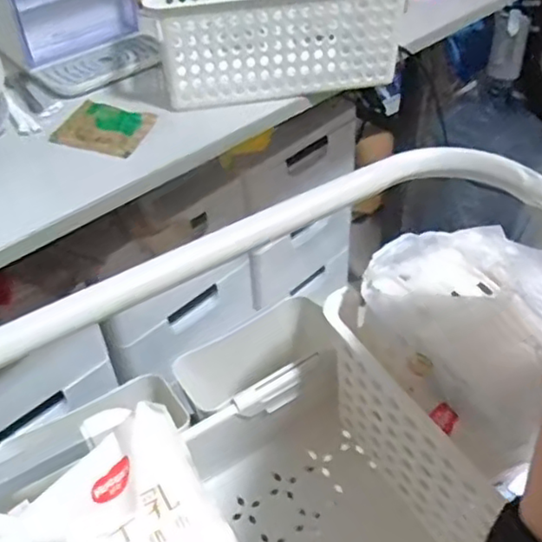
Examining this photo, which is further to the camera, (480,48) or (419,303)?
(480,48)

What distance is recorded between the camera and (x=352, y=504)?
1.356 feet

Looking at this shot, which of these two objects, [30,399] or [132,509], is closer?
[132,509]

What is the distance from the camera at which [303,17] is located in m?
0.631

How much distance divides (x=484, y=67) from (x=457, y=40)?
76 millimetres

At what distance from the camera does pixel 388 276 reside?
1.187ft

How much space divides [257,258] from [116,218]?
1.033ft

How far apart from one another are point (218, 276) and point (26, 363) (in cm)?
34.0

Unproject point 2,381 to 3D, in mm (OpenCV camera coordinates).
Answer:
(-370, 152, 864)

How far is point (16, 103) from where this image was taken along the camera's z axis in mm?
687

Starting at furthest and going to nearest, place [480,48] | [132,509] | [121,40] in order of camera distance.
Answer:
[480,48] > [121,40] > [132,509]

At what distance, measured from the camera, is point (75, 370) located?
0.933m

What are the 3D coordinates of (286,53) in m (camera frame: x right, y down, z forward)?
(0.016, -0.227, 0.658)

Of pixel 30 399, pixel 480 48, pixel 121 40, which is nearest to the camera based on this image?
pixel 121 40

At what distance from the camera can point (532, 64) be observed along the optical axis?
1178mm

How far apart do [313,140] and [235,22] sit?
1.545 feet

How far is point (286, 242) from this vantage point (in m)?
1.160

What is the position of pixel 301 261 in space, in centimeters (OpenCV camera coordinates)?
(6.0, -1.9, 125.5)

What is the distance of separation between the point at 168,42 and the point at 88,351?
50.2 cm

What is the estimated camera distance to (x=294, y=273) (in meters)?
1.254

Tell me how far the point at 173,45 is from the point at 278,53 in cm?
11.0

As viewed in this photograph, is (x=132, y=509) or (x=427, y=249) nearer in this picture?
(x=132, y=509)

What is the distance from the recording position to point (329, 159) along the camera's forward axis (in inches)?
43.75
